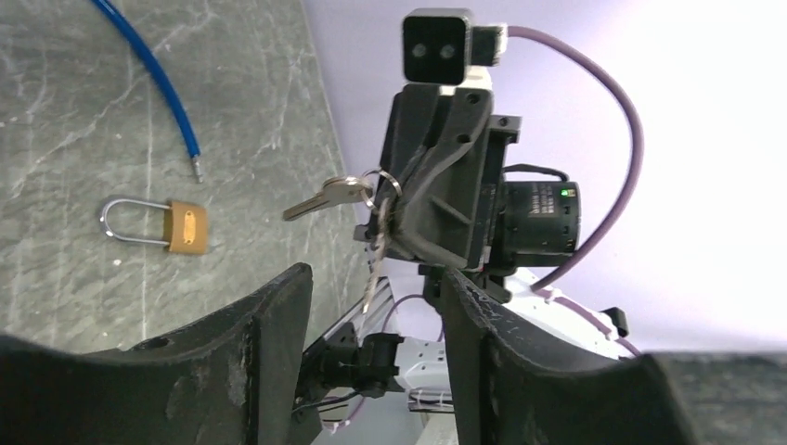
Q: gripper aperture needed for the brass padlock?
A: About 4.5 cm.
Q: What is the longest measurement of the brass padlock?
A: About 10.9 cm.
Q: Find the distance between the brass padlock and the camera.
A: About 44.7 cm.
